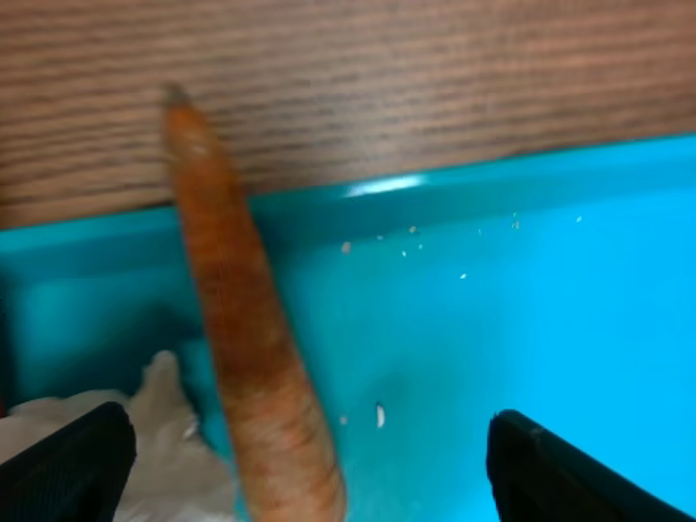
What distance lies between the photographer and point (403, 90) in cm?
13.8

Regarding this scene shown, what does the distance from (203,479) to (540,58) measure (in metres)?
0.151

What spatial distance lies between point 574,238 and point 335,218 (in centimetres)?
7.4

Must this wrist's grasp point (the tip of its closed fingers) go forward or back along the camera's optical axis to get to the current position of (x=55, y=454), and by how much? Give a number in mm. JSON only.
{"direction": "back", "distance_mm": 29}

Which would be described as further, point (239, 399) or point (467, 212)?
point (467, 212)

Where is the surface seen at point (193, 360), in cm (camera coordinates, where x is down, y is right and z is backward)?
(2.9, -4.6, -13.6)

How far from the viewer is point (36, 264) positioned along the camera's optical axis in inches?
4.78

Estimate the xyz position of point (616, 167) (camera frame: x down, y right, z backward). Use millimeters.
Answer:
(-26, 73, -134)

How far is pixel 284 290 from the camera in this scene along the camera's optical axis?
5.42 inches

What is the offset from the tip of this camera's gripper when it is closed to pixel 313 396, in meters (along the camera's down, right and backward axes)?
(0.001, -0.001, -0.028)

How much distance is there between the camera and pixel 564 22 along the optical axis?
5.55 inches

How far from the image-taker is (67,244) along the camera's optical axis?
0.382ft

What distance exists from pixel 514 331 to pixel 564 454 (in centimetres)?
7.6

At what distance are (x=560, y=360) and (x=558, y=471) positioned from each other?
8.6 centimetres

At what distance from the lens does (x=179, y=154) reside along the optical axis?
10.0 centimetres

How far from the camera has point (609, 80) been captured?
144 mm

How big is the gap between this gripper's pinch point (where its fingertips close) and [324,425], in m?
0.032

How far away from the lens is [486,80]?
0.140 meters

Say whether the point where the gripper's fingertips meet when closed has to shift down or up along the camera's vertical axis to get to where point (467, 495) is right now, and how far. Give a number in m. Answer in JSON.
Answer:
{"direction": "down", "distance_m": 0.041}

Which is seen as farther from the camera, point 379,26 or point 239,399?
point 379,26

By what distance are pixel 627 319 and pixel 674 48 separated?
0.082m

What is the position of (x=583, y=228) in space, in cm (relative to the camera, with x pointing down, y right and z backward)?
(-1.0, 7.1, -14.7)

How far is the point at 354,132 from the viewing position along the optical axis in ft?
0.451

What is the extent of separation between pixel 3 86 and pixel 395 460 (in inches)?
6.27
